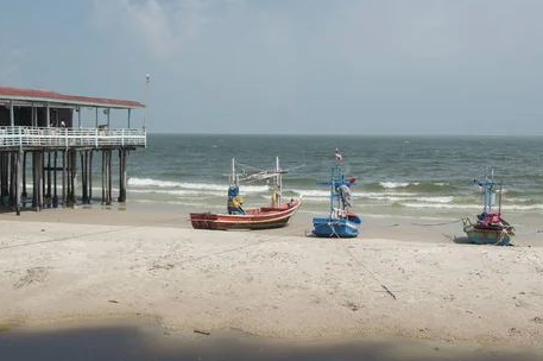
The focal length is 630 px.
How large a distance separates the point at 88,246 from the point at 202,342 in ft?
25.4

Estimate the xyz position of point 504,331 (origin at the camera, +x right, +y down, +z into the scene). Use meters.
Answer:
(4.55, 2.96, 12.43)

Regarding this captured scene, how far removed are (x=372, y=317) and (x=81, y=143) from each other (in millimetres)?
22205

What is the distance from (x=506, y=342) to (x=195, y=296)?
6438 mm

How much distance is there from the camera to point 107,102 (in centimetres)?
3405

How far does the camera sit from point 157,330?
12066 mm

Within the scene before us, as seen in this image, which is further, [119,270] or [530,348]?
[119,270]

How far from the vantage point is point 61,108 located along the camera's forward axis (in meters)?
34.3

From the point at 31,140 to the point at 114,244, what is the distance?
12.0 meters

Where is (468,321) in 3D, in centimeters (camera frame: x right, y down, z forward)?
(400, 286, 1288)

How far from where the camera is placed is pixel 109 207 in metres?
33.7

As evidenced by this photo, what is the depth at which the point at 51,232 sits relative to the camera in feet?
68.7

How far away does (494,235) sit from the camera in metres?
23.5

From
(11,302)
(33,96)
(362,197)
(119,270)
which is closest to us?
(11,302)

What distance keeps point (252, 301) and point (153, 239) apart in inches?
286

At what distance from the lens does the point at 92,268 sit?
15.7m

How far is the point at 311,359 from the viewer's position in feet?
36.0

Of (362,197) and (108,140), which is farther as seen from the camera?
(362,197)

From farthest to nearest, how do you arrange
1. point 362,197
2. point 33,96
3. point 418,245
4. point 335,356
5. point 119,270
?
point 362,197 > point 33,96 > point 418,245 > point 119,270 > point 335,356

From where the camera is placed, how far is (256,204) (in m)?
37.1

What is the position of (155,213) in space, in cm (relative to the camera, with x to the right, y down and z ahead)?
(-601, 169, 3207)

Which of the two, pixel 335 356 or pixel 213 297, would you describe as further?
pixel 213 297

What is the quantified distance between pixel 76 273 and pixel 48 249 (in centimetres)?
266
